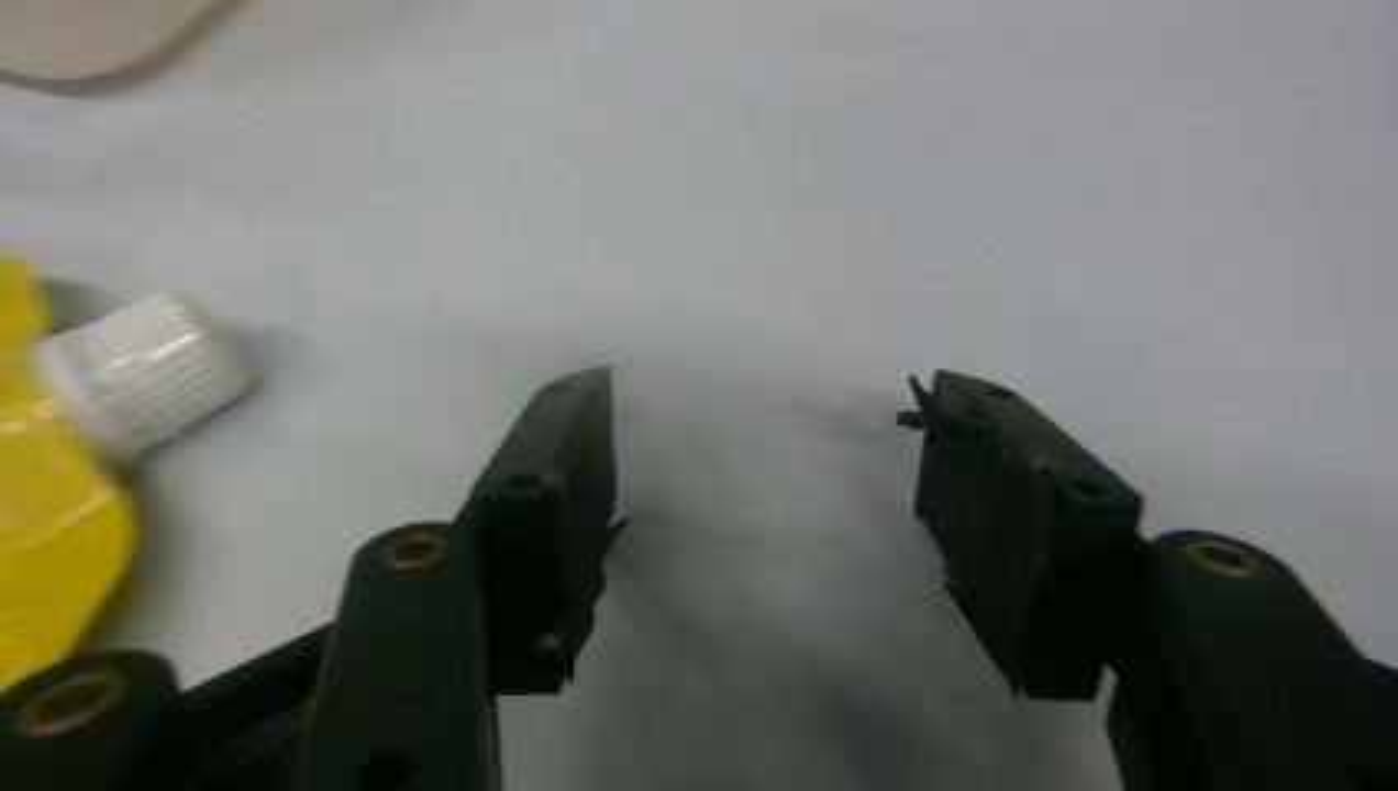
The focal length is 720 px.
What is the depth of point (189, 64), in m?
0.176
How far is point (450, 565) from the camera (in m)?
0.067
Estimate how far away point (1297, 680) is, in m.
0.053
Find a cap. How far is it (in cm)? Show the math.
Position in the image: (146, 393)
Edges: (114, 312), (174, 432)
Apparent size = √((174 - 114)² + (432 - 312)²) = 134 px
Real size ≈ 2.2 cm
Distance = focal length · real size / apparent size = 720 · 2.2 / 134 = 11.8 cm
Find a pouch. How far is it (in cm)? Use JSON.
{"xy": [44, 545], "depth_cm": 10.8}
